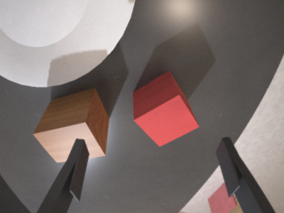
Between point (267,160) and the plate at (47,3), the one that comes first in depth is the plate at (47,3).
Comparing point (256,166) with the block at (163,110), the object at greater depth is point (256,166).
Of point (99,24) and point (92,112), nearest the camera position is point (99,24).
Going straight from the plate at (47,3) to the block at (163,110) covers 16.9 cm.
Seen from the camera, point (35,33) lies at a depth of 17.1 cm.
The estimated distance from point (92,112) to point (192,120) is 11.2 cm.
